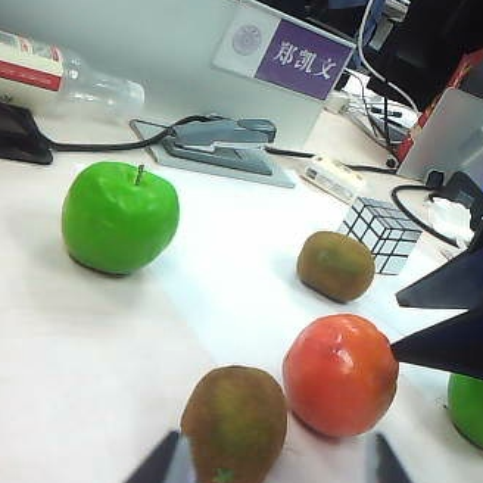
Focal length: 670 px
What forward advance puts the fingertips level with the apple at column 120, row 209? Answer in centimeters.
~32.0 cm
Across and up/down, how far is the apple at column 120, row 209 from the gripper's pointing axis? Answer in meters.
0.144 m to the left / 0.161 m down
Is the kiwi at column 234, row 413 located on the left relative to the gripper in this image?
Yes
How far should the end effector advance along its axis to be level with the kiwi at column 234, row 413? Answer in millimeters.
~185 mm
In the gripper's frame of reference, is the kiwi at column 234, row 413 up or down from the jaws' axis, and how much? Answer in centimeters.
20.3 cm down
